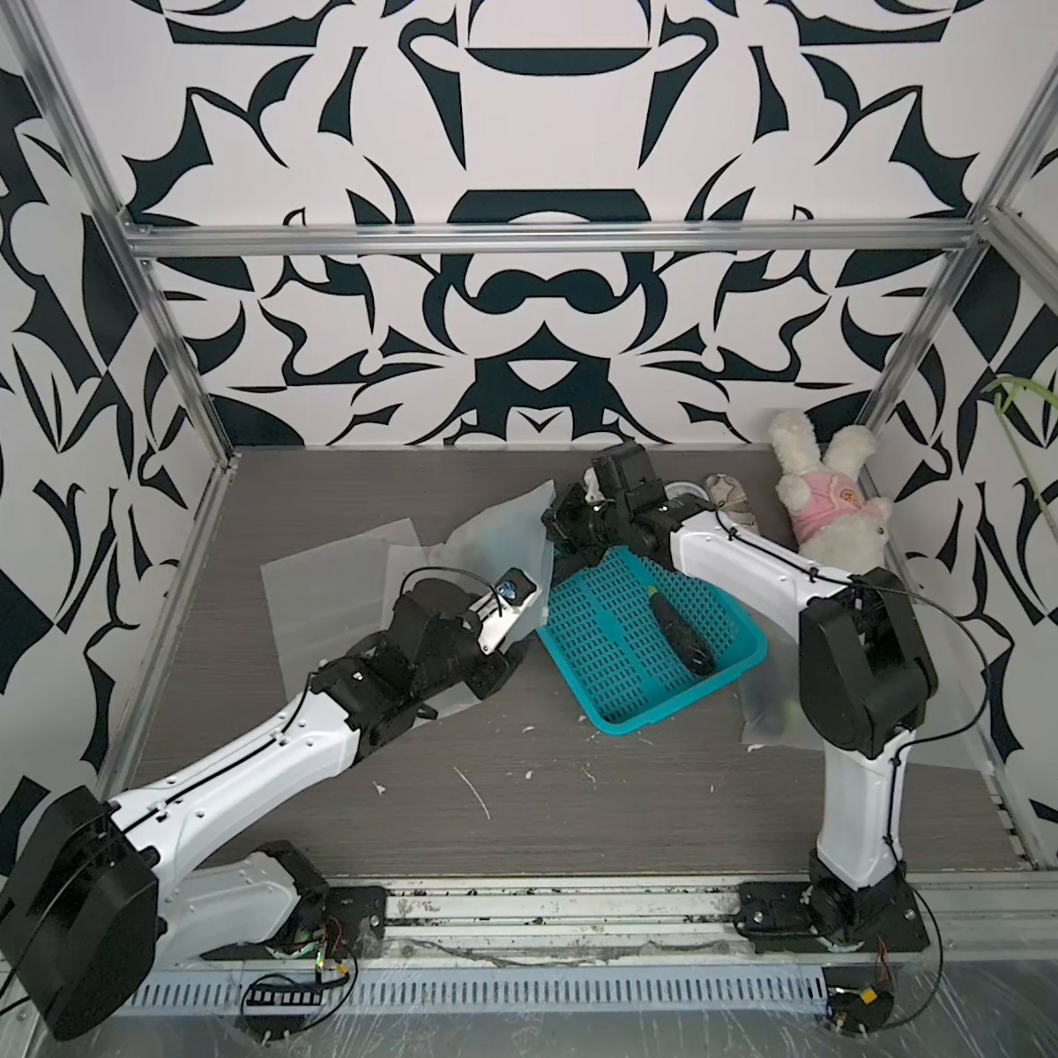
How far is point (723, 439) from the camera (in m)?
1.254
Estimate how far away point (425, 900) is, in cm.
76.9
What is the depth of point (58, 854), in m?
0.417
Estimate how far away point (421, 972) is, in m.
0.722
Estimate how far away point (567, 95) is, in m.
0.817
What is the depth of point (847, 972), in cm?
72.4
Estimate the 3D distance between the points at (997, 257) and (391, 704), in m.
0.942
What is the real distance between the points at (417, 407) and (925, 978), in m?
1.036
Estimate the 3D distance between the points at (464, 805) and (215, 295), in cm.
81.8
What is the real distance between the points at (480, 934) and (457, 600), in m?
0.405
